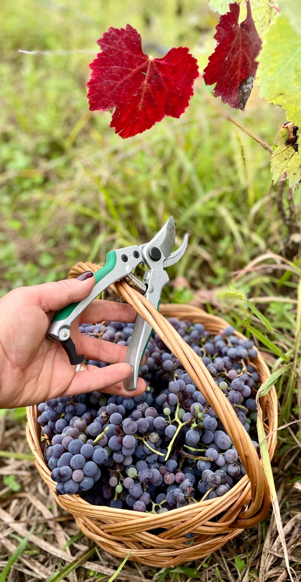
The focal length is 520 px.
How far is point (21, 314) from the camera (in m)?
0.487
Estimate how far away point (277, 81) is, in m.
0.411
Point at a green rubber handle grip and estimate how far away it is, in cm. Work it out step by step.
Pixel: (97, 279)
Endpoints: (57, 320), (116, 255)
Span in pixels = sqrt((116 - 57)^2 + (320 - 255)^2) = 88 px
Physical span: about 8.6 cm
Distance = focal length * physical span / span in pixels = 520 * 8.6 / 88 = 50.8 cm
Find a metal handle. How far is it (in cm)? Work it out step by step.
Pixel: (143, 326)
Endpoints: (127, 389), (159, 269)
Span in pixels = sqrt((159 - 127)^2 + (389 - 269)^2) = 124 px
Physical span: about 12.6 cm
Distance = focal length * physical span / span in pixels = 520 * 12.6 / 124 = 52.8 cm
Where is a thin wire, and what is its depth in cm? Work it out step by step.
Pixel: (58, 52)
Endpoints: (18, 51), (95, 51)
Span in pixels = 95 - 18 = 77 px
Physical span: about 8.6 cm
Distance = focal length * physical span / span in pixels = 520 * 8.6 / 77 = 58.1 cm
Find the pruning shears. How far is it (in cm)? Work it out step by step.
Pixel: (146, 287)
Endpoints: (71, 364), (174, 221)
Span in pixels = sqrt((174 - 71)^2 + (364 - 221)^2) = 176 px
Physical span: about 17.7 cm
Distance = focal length * physical span / span in pixels = 520 * 17.7 / 176 = 52.3 cm
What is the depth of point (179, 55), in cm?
46.6
